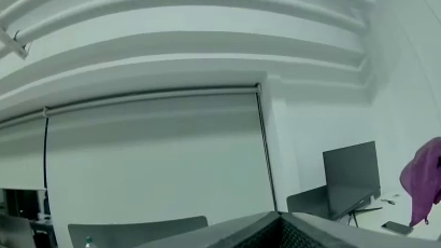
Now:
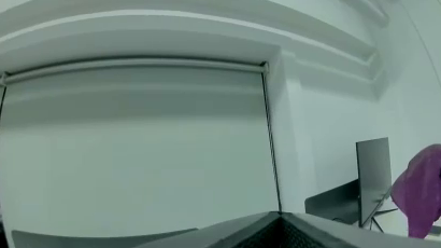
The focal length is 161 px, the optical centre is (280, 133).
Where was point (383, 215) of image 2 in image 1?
[367, 213]
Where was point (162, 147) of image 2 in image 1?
[181, 159]
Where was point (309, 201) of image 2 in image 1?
[290, 199]
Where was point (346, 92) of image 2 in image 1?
[334, 101]
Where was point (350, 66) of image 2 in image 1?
[339, 75]
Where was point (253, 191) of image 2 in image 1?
[251, 191]
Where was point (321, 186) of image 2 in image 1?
[303, 186]
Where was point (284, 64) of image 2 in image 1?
[270, 86]
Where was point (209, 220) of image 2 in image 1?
[217, 213]
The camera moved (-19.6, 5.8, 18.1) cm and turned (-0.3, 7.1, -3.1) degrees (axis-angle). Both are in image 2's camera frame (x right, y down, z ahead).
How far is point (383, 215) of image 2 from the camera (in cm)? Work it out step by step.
In image 1: (367, 213)
Lens distortion: too large to triangulate
Depth by eye ≈ 82.3 cm
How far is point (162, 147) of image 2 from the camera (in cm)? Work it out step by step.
In image 1: (181, 159)
Lens distortion: too large to triangulate
Depth by eye ≈ 66.8 cm
